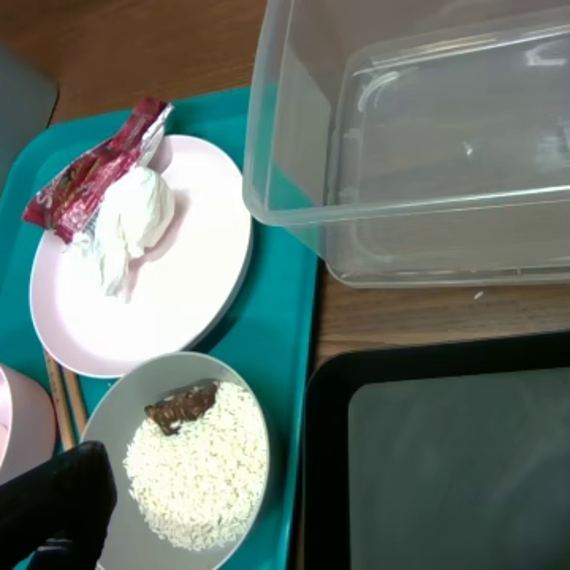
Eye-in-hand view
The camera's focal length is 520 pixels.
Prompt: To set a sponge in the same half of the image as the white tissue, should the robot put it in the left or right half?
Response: left

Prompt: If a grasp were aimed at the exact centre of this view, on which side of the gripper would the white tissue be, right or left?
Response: left

